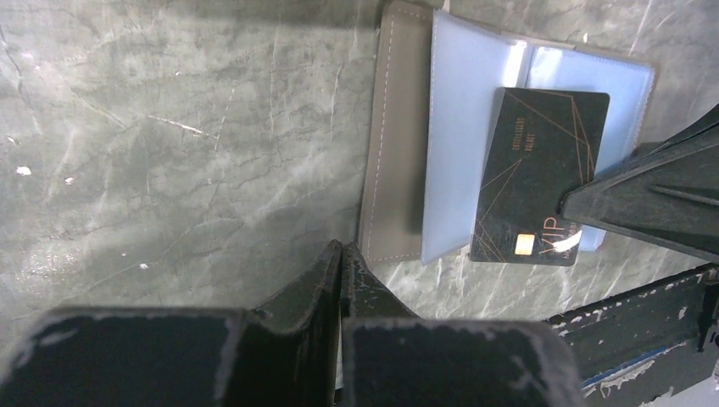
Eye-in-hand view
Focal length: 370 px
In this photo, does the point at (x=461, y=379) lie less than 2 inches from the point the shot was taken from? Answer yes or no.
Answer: Yes
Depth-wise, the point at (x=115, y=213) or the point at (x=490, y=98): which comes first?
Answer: The point at (x=115, y=213)
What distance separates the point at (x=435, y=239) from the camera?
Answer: 6.7 inches
